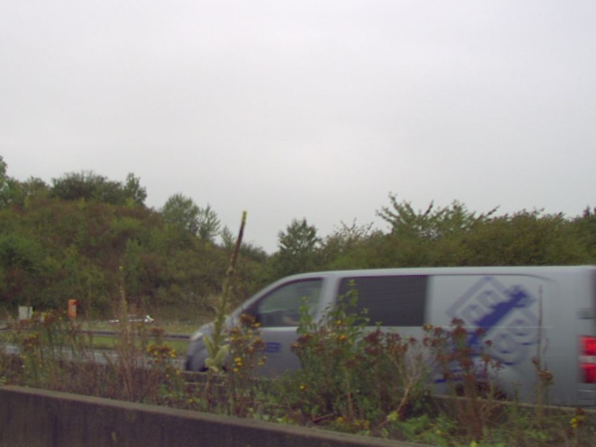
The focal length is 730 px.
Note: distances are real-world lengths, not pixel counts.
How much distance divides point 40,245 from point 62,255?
3249 millimetres

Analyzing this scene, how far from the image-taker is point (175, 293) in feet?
248

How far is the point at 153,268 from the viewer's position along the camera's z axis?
75.3m

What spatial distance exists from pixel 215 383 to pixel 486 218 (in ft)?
111

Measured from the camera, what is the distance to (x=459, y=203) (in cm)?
4644

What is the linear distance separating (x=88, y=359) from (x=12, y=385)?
148 centimetres

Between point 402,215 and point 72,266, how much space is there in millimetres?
41570

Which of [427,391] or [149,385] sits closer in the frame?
[427,391]

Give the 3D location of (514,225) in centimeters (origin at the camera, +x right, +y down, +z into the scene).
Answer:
(1020, 18, 3789)

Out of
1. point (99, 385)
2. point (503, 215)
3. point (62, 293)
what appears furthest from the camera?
point (62, 293)

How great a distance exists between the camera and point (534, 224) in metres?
35.9

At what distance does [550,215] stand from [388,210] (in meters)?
10.7

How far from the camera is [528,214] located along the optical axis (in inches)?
1408

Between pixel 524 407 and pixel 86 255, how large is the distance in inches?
2930

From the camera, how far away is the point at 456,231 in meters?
40.0

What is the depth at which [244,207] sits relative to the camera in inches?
172

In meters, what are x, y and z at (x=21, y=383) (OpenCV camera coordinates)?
(-2.43, 1.37, 6.09)

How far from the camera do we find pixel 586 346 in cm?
683

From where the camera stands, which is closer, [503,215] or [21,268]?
[503,215]

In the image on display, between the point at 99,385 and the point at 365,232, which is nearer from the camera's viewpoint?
the point at 99,385

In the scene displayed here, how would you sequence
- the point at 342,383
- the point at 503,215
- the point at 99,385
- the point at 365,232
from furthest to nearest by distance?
the point at 365,232
the point at 503,215
the point at 99,385
the point at 342,383

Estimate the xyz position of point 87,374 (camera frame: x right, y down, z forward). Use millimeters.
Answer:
(-1933, 1354, 6463)

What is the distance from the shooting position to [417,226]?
43.7 m
